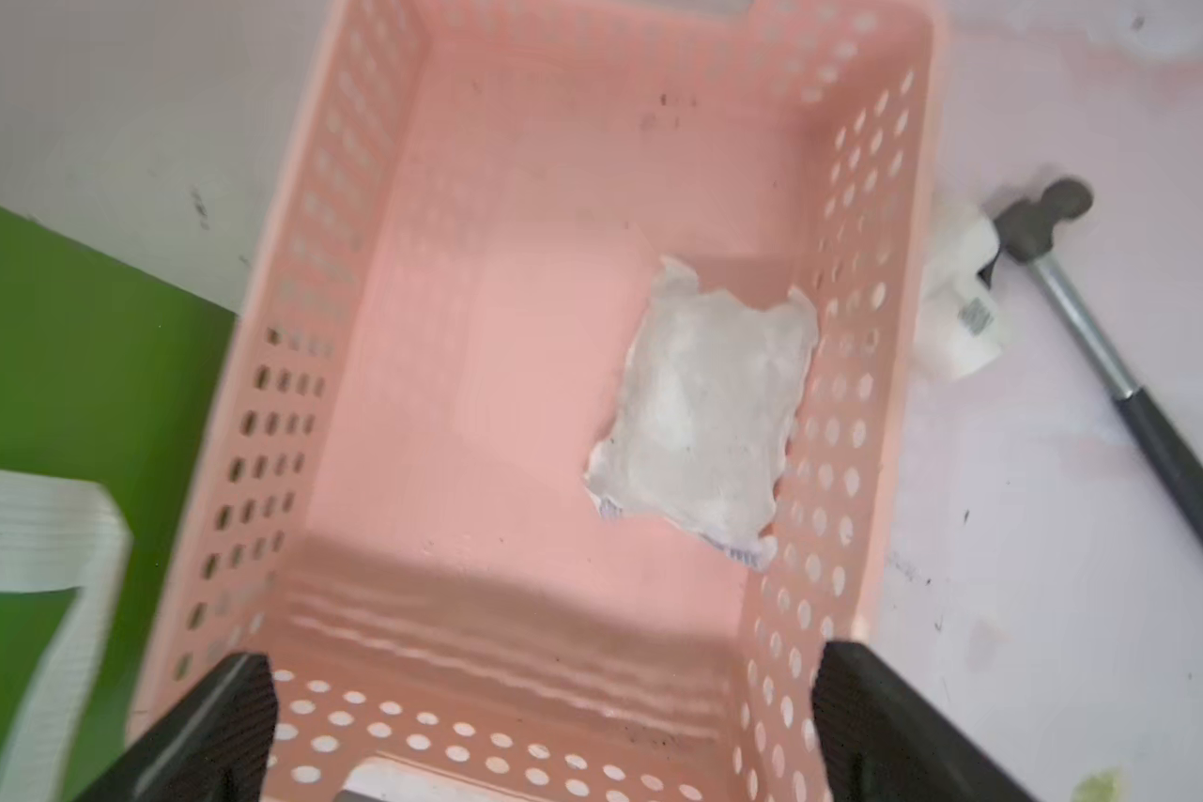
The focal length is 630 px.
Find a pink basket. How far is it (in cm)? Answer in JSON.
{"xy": [542, 132], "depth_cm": 30.1}
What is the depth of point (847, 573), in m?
0.202
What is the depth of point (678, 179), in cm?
29.8
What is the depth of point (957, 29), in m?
0.307
